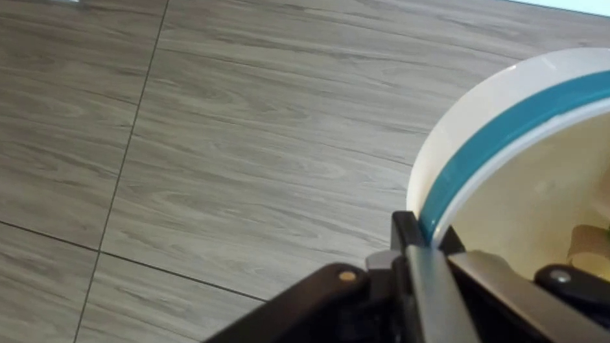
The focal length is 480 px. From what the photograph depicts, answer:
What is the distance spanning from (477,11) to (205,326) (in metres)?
1.220

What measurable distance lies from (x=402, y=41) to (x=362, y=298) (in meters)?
1.354

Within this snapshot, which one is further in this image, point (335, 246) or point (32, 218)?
point (32, 218)

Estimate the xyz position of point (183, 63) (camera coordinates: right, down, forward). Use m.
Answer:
(-0.374, -0.334, 1.497)

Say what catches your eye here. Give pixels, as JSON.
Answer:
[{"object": "white pot", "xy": [555, 67]}]

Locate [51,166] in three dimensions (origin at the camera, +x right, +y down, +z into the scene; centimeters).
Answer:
(-80.6, -1.6, 157.3)

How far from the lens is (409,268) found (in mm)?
119

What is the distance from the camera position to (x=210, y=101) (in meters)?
1.472

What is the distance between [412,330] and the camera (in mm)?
93

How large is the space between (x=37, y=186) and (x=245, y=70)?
0.771 m

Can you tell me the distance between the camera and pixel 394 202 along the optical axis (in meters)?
1.341

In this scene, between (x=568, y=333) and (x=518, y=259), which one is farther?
(x=518, y=259)

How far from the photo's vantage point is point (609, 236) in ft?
0.607

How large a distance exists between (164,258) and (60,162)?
46.5 cm

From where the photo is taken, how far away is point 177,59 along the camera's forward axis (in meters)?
1.502

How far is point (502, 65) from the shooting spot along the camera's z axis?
1326 mm

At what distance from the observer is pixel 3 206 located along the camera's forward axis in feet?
5.254
